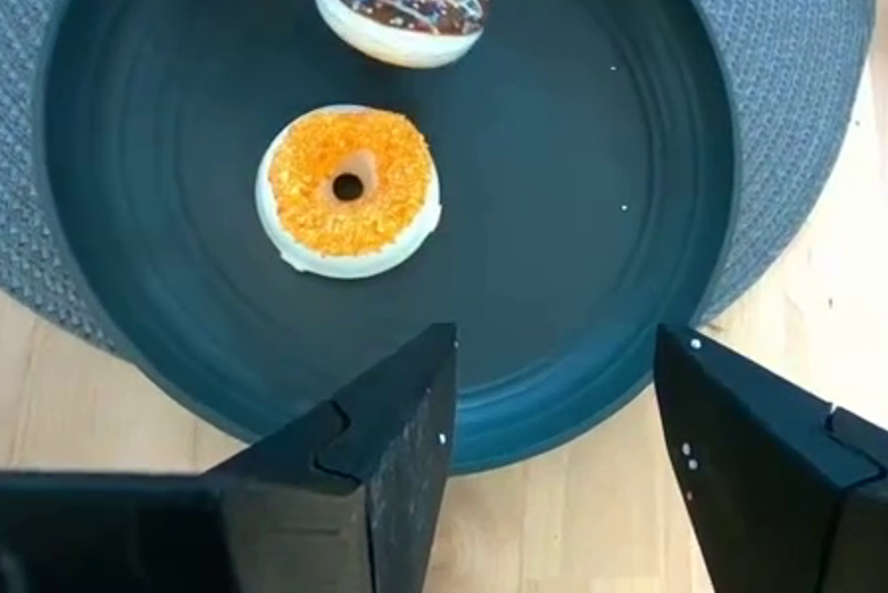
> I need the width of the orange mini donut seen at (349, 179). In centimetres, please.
4.9 centimetres, roughly.
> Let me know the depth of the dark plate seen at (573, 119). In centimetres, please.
Depth: 21.2 centimetres.
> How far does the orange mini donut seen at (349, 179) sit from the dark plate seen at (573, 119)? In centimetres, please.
Estimated: 8.0 centimetres.
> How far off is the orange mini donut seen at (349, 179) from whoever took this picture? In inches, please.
Its depth is about 6.8 inches.
